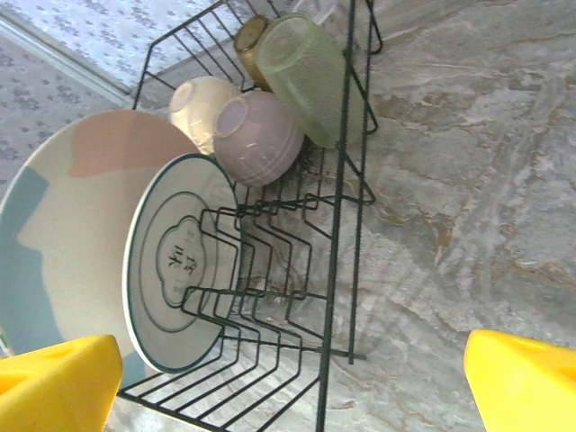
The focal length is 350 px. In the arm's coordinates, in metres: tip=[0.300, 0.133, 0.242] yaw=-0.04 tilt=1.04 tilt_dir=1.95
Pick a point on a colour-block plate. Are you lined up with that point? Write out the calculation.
Colour-block plate: pixel (54, 234)
Spot straight below the gripper: (468, 373)
Offset right in the picture ≈ -0.211 m
Offset up in the picture ≈ 0.093 m
Picture right, in the arm's axes = (cos(yaw), sin(yaw)) = (cos(-0.04), sin(-0.04)) = (0.999, -0.040)
Picture up, in the arm's axes = (-sin(yaw), cos(yaw)) = (0.040, 0.999)
Move = offset right × picture right + offset up × picture up = -0.211 × (0.999, -0.040) + 0.093 × (0.040, 0.999) = (-0.207, 0.101) m
Target = tip + move = (0.300, 0.133) + (-0.207, 0.101) = (0.093, 0.234) m
Distance to move = √((-0.207)² + 0.101²) = 0.230 m
Lined up (within 0.02 m)? 0.230 ≥ 0.02, so no
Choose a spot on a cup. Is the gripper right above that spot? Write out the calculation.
Cup: pixel (246, 35)
Spot straight below the gripper: (468, 373)
Offset right in the picture ≈ -0.131 m
Offset up in the picture ≈ 0.351 m
Picture right, in the arm's axes = (cos(yaw), sin(yaw)) = (cos(-0.04), sin(-0.04)) = (0.999, -0.040)
Picture up, in the arm's axes = (-sin(yaw), cos(yaw)) = (0.040, 0.999)
Move = offset right × picture right + offset up × picture up = -0.131 × (0.999, -0.040) + 0.351 × (0.040, 0.999) = (-0.117, 0.356) m
Target = tip + move = (0.300, 0.133) + (-0.117, 0.356) = (0.183, 0.489) m
Distance to move = √((-0.117)² + 0.356²) = 0.375 m
Lined up (within 0.02 m)? 0.375 ≥ 0.02, so no
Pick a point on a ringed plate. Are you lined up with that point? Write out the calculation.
Ringed plate: pixel (176, 261)
Spot straight below the gripper: (468, 373)
Offset right in the picture ≈ -0.205 m
Offset up in the picture ≈ 0.100 m
Picture right, in the arm's axes = (cos(yaw), sin(yaw)) = (cos(-0.04), sin(-0.04)) = (0.999, -0.040)
Picture up, in the arm's axes = (-sin(yaw), cos(yaw)) = (0.040, 0.999)
Move = offset right × picture right + offset up × picture up = -0.205 × (0.999, -0.040) + 0.100 × (0.040, 0.999) = (-0.201, 0.108) m
Target = tip + move = (0.300, 0.133) + (-0.201, 0.108) = (0.099, 0.241) m
Distance to move = √((-0.201)² + 0.108²) = 0.228 m
Lined up (within 0.02 m)? 0.228 ≥ 0.02, so no
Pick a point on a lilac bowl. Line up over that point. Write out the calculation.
Lilac bowl: pixel (256, 135)
Spot straight below the gripper: (468, 373)
Offset right in the picture ≈ -0.135 m
Offset up in the picture ≈ 0.229 m
Picture right, in the arm's axes = (cos(yaw), sin(yaw)) = (cos(-0.04), sin(-0.04)) = (0.999, -0.040)
Picture up, in the arm's axes = (-sin(yaw), cos(yaw)) = (0.040, 0.999)
Move = offset right × picture right + offset up × picture up = -0.135 × (0.999, -0.040) + 0.229 × (0.040, 0.999) = (-0.126, 0.234) m
Target = tip + move = (0.300, 0.133) + (-0.126, 0.234) = (0.174, 0.367) m
Distance to move = √((-0.126)² + 0.234²) = 0.266 m
Lined up to begin with (within 0.02 m)? 0.266 ≥ 0.02, so no
